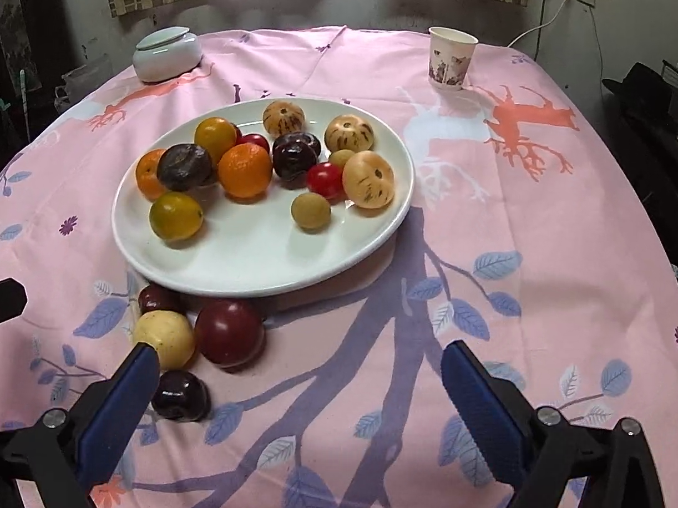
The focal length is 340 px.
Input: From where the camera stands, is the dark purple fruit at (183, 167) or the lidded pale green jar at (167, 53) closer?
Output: The dark purple fruit
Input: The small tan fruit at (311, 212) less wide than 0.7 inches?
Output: No
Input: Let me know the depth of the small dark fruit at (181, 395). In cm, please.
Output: Around 16.3 centimeters
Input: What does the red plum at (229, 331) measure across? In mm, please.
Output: Around 40 millimeters
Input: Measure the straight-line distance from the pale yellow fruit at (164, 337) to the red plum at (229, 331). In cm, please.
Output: Around 3.8 centimeters
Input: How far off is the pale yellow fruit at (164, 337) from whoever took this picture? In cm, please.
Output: Around 17.5 centimeters
